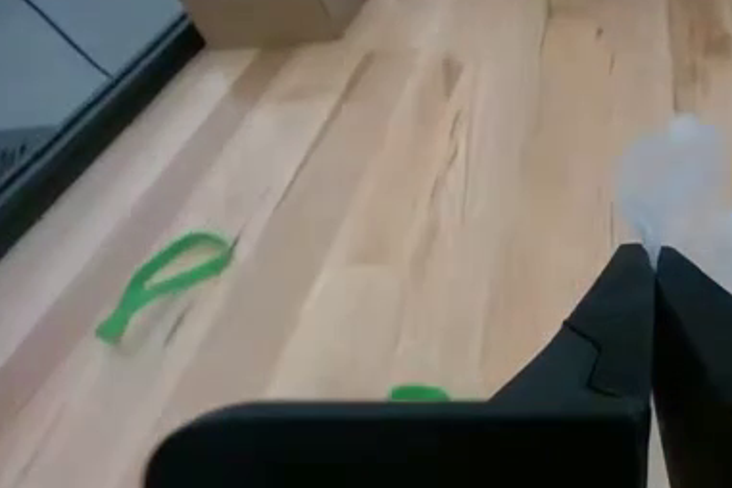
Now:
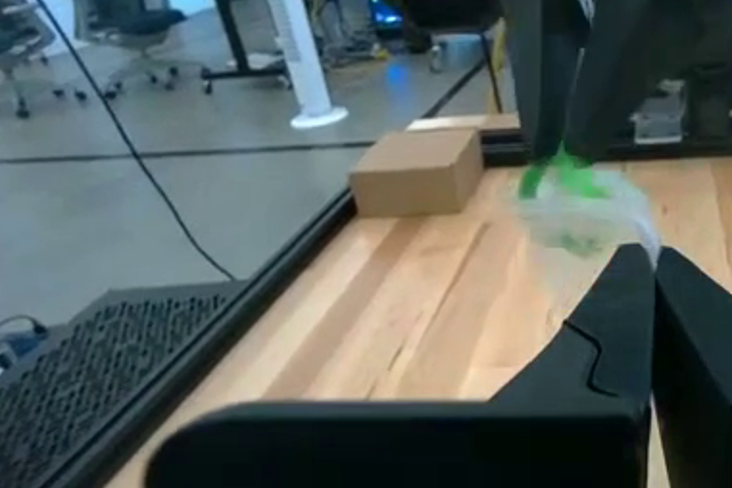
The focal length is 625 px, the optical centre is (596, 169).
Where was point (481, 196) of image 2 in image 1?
[367, 16]
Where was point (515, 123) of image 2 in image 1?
out of view
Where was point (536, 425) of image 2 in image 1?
on the gripper
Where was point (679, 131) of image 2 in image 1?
out of view
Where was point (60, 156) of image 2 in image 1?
out of view
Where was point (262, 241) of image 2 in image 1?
hidden
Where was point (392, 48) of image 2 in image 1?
out of view
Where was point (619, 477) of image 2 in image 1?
on the gripper
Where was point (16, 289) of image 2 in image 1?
out of view
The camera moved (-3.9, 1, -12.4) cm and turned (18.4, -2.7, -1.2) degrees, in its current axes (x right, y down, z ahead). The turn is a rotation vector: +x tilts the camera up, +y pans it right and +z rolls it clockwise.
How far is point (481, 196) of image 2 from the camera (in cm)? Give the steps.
Same point in image 1: (367, 16)
Lens distortion: small
With the camera's turn undone = (367, 16) rotated by (-18.4, 2.7, 1.2) degrees = (407, 216)
Shift in x = 407 - 481 = -74 px
Pixels from centre = 407 - 596 = -189 px
Depth = (focal length * move right - pixels from centre * move ahead) / shift = (625 * (-3.9) - (-189) * (-12.4)) / (-74) = (-2437.5 - 2343.6) / (-74) = -4781.1 / (-74) = 64.6 cm
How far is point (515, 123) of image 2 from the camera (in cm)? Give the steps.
Same point in image 1: out of view, so can't triangulate
Estimated depth ~ 78.9 cm
